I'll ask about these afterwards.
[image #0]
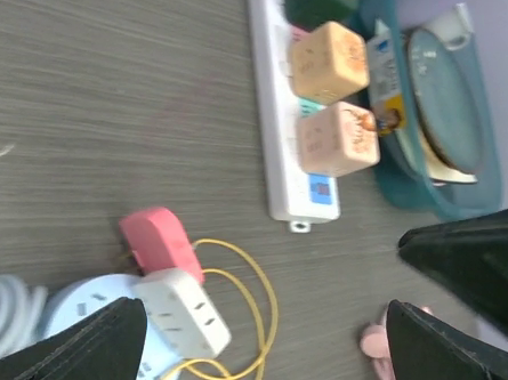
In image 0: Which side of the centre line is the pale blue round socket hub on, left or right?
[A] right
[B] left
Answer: [B]
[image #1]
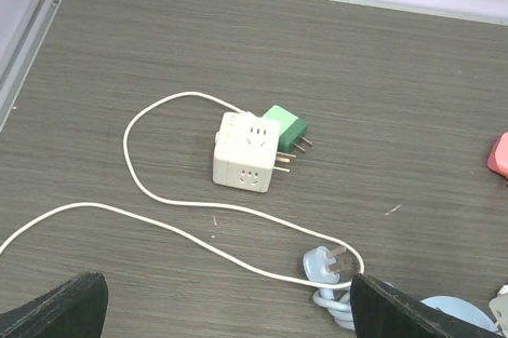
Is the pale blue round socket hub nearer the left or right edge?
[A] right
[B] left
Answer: [A]
